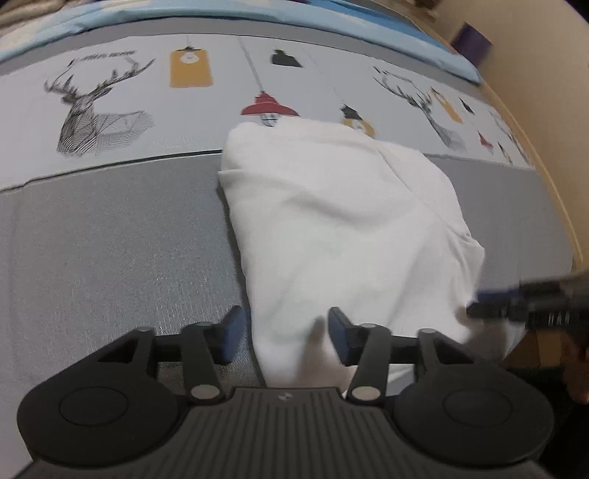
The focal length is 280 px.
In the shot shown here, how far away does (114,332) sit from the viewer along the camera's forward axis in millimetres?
178

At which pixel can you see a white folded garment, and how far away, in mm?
[331, 228], 199 mm

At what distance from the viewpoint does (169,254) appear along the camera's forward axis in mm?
218

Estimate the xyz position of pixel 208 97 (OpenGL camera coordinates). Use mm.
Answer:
(-102, 192, -306)

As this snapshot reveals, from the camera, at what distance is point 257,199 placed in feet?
0.650

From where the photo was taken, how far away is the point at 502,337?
29.6cm

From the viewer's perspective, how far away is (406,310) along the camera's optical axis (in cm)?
19.8

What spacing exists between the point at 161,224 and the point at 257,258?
0.340 feet

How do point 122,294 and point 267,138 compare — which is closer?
point 122,294

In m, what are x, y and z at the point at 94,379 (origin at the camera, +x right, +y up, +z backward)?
(-0.053, -0.036, -0.054)

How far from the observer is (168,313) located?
199mm

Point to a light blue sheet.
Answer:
[259,10]

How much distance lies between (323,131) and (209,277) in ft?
0.569

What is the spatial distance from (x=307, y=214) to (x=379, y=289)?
0.249 ft

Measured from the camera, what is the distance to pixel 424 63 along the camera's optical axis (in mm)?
664

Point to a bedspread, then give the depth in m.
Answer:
(110,240), 0.205 m

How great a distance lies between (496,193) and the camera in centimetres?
45.5

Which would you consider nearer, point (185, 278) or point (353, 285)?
point (353, 285)

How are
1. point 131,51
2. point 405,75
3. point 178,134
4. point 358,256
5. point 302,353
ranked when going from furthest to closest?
point 405,75, point 131,51, point 178,134, point 358,256, point 302,353

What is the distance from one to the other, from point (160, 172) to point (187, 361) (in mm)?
224
